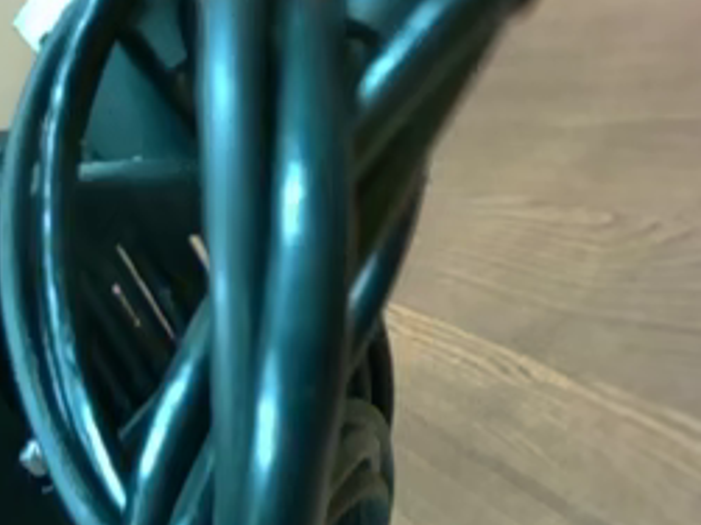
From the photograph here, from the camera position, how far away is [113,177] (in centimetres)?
12.0

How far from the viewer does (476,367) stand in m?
0.652

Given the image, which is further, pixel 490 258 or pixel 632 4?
pixel 632 4

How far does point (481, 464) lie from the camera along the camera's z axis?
581 mm

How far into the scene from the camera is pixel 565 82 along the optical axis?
0.838m

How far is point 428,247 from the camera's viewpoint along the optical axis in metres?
0.796

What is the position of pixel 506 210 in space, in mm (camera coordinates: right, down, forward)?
(121, -40, 759)

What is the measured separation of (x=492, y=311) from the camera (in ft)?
2.241

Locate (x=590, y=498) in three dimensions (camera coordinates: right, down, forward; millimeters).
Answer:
(130, 130, 515)

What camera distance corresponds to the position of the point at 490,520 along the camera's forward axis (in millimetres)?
545

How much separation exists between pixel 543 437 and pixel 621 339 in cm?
7.7

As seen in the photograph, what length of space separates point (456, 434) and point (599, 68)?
0.364 metres

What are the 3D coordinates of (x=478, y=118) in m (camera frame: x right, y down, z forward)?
(0.115, -0.132, 0.892)

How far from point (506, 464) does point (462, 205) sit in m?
0.296

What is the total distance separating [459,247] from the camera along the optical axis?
30.23 inches

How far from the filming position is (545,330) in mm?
632

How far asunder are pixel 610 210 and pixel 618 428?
0.193m

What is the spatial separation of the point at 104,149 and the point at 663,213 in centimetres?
55.4

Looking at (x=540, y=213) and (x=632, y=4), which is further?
(x=632, y=4)

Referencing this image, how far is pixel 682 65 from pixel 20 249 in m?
0.719
